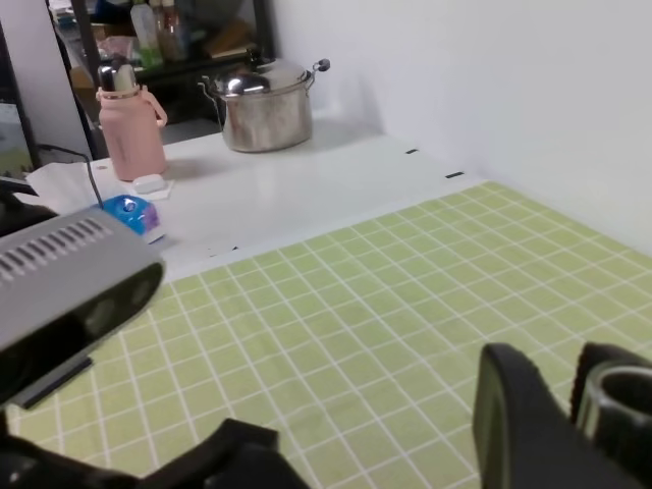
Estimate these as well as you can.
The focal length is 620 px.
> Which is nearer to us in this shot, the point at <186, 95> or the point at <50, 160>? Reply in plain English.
The point at <50, 160> is the nearer one.
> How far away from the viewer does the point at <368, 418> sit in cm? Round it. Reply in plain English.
The depth is 58 cm.
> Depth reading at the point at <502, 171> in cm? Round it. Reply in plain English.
About 100 cm.
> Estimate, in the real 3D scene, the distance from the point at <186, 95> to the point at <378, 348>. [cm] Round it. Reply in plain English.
160 cm
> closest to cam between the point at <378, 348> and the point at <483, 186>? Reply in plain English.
The point at <378, 348> sits closer.
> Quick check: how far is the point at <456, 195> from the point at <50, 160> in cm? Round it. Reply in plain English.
That's roughly 65 cm.
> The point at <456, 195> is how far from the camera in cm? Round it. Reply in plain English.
Roughly 99 cm.
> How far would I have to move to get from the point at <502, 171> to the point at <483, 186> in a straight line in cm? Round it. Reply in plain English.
Just about 4 cm.
